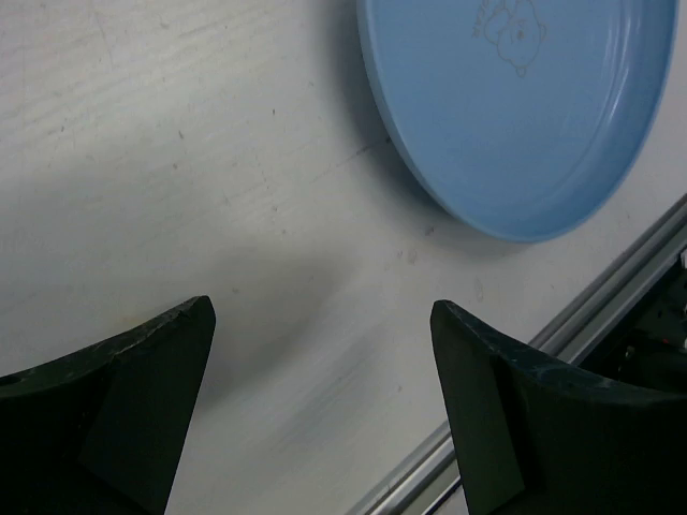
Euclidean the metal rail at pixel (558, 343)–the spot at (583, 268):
2 inches
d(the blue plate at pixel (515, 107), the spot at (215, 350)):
7 inches
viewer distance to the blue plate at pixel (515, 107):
8 inches
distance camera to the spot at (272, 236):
6 inches
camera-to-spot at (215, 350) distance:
6 inches
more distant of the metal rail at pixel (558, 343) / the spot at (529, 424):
the metal rail at pixel (558, 343)
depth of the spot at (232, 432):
7 inches
